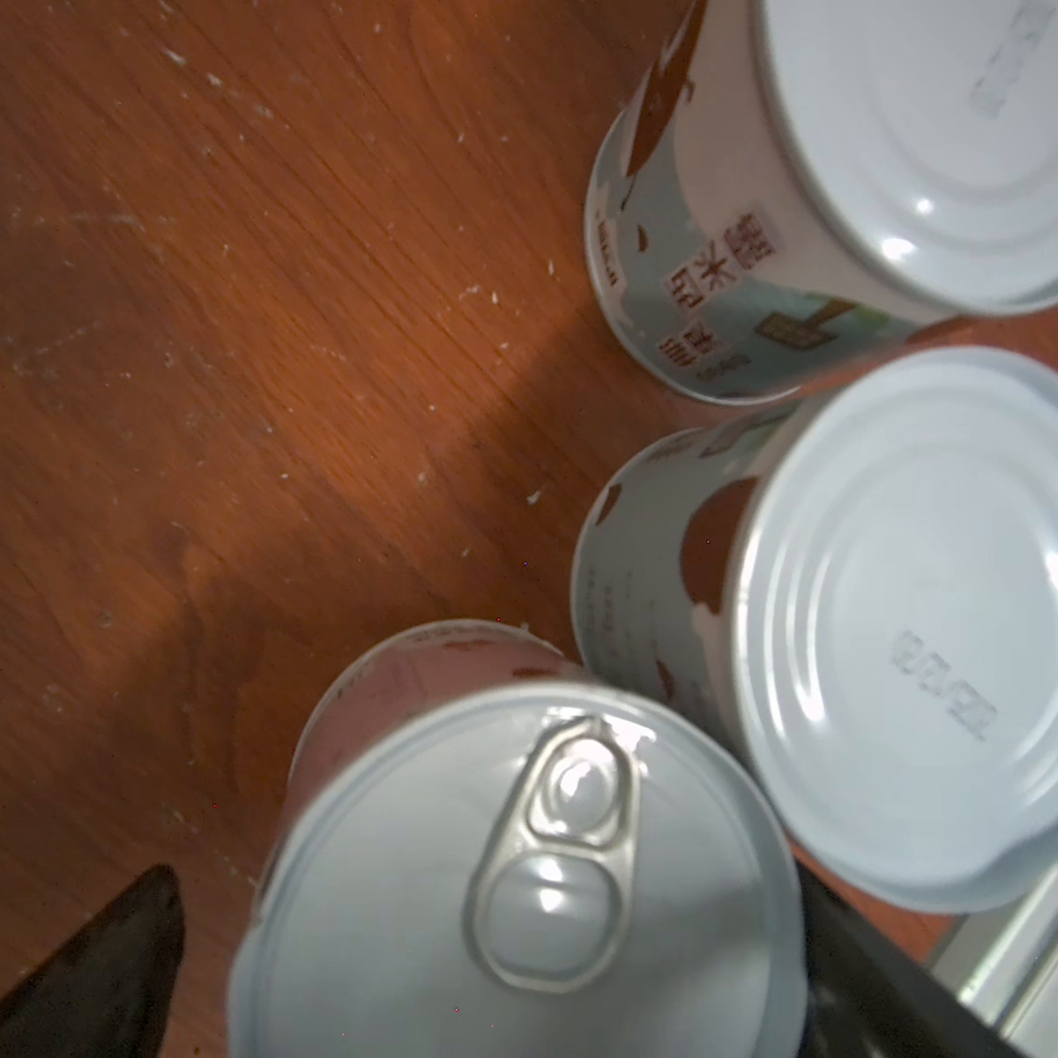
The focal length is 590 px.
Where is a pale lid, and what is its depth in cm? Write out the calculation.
Location: (434, 935)
Opposite edges: (273, 869), (793, 869)
Size in the image = 793 - 273 = 520 px
Real size ≈ 6.7 cm
Depth = focal length * real size / size in the image = 590 * 6.7 / 520 = 7.6 cm
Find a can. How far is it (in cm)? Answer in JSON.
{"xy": [875, 575], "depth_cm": 8.1}
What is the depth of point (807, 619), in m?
0.078
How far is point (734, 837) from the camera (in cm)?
7.8
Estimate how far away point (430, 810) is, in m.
0.071
